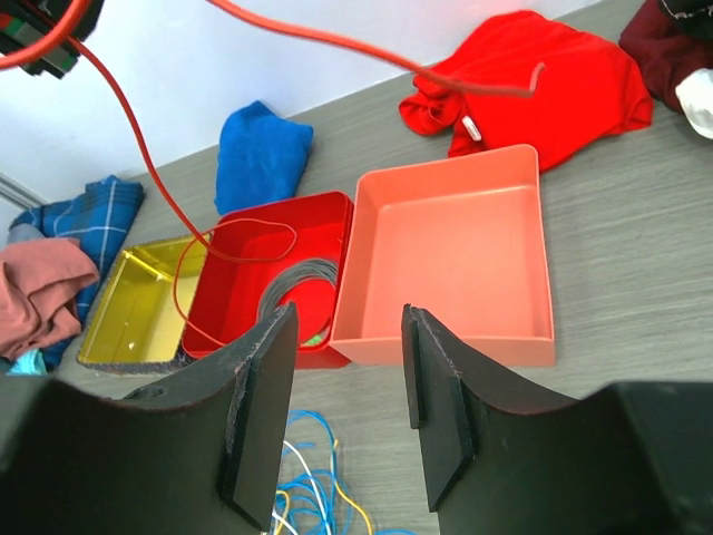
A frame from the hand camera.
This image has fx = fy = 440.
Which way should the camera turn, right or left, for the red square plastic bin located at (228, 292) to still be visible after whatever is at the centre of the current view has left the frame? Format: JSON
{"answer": "left"}
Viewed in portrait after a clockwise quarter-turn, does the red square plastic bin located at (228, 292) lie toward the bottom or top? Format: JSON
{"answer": "top"}
